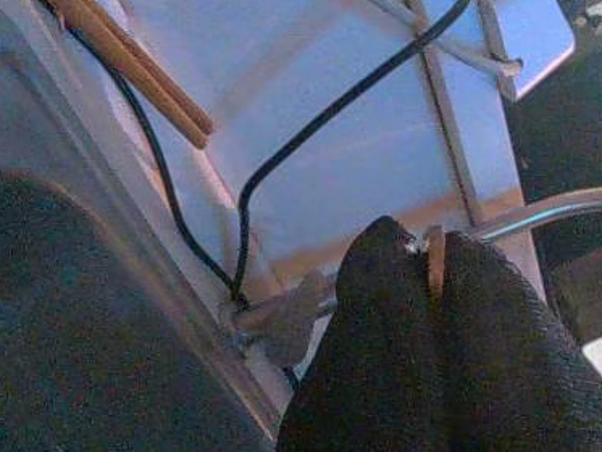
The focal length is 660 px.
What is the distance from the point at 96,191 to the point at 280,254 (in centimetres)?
17.3

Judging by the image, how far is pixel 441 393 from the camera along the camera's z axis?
68 millimetres

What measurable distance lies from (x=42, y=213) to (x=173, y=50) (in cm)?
13.3

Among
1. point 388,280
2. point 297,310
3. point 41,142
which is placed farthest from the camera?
point 297,310

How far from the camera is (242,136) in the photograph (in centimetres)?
43.5

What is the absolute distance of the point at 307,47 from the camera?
0.400 meters

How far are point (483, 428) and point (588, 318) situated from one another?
631mm

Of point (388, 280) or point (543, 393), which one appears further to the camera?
point (388, 280)

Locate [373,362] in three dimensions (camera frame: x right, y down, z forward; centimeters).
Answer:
(0.8, 1.4, 6.9)

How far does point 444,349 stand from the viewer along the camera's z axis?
0.239 feet

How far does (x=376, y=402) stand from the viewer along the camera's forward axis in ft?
0.211

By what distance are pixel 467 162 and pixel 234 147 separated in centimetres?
15.8

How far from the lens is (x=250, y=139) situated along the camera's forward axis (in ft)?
1.432

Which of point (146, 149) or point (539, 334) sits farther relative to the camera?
point (146, 149)

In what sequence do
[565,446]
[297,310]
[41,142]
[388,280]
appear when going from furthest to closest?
[297,310]
[41,142]
[388,280]
[565,446]

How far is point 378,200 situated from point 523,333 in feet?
1.339

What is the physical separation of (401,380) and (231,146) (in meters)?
0.383

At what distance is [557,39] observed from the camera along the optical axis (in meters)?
0.378

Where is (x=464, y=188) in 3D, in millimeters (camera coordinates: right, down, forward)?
(119, -27, 463)

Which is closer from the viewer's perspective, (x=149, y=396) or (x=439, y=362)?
(x=439, y=362)

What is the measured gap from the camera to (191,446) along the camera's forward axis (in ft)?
1.511

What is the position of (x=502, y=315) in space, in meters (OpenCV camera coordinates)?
(0.023, 0.010, 0.071)

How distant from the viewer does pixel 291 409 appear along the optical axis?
6.9 centimetres
